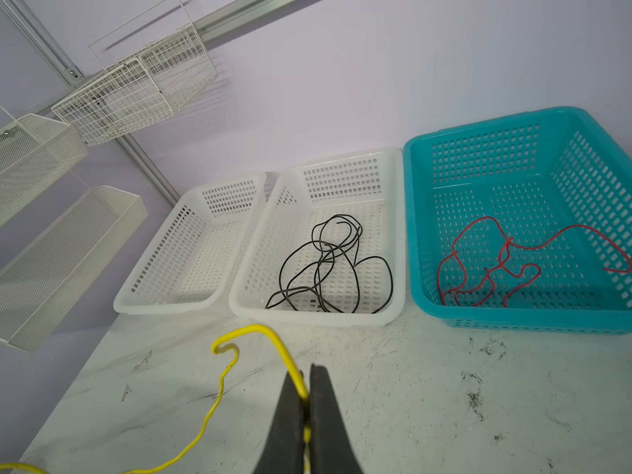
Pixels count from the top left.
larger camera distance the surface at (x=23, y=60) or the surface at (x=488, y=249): The surface at (x=23, y=60)
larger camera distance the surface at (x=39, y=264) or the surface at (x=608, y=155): The surface at (x=39, y=264)
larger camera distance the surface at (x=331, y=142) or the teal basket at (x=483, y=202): The surface at (x=331, y=142)
